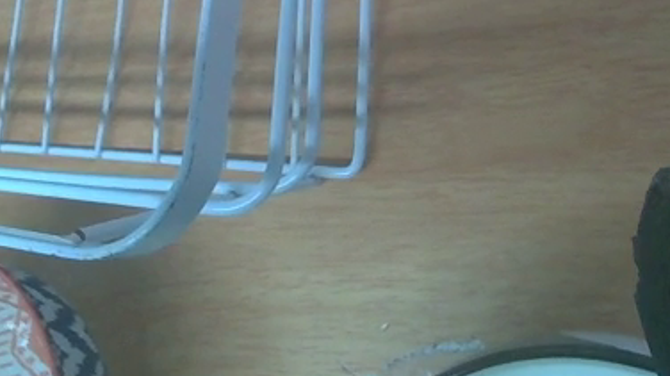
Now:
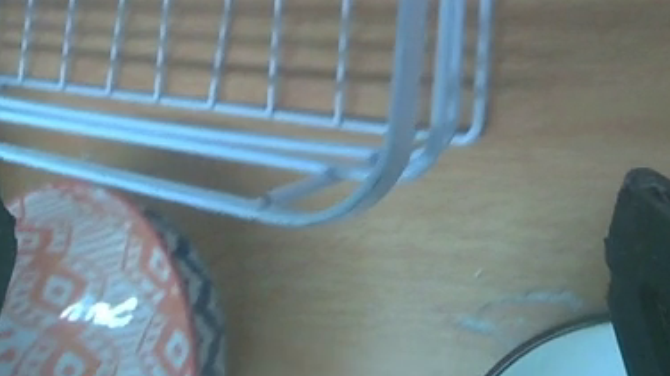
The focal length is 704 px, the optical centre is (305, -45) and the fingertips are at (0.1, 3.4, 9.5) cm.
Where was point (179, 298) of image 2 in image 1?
out of view
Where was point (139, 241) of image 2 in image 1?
[27, 315]
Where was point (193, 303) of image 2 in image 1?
out of view
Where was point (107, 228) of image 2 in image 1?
out of view
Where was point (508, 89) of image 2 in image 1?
[401, 121]
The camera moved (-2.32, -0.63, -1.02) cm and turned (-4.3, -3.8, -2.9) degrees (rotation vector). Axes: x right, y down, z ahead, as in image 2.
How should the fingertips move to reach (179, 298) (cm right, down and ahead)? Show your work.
Match in image 1: out of view, so can't triangulate
Depth by eye: about 21.9 cm
Right of the camera: about -4.0 cm
Down from the camera: about 10.8 cm
Offset = (right, down, depth) - fingertips = (-4.0, 10.8, 21.9) - (0.1, 3.4, 9.5) = (-4.1, 7.4, 12.4) cm
Would the fingertips close on that exact spot? no
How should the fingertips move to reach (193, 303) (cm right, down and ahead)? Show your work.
Match in image 1: out of view, so can't triangulate
Depth by eye: about 22.0 cm
Right of the camera = (x - centre x) * depth / focal length = (193 - 305) * 22.0 / 704 = -3.5 cm
Down from the camera = (y - centre y) * depth / focal length = (303 - (-45)) * 22.0 / 704 = 10.9 cm
Offset = (right, down, depth) - fingertips = (-3.5, 10.9, 22.0) - (0.1, 3.4, 9.5) = (-3.6, 7.5, 12.5) cm
Would the fingertips close on that exact spot? no
